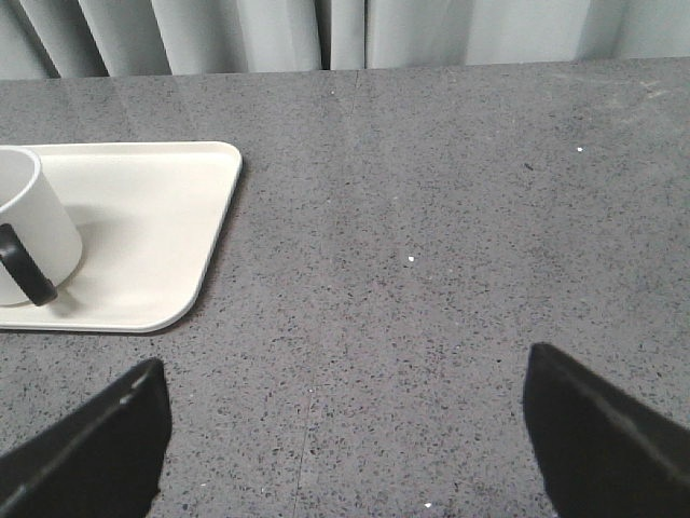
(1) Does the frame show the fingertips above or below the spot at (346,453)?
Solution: Above.
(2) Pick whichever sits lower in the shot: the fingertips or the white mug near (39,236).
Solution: The fingertips.
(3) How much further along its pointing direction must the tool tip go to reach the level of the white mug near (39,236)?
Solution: 26 centimeters.
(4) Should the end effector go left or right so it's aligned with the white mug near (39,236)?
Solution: Left.
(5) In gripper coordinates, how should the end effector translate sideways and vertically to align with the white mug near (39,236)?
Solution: 22 centimeters to the left, 6 centimeters down.
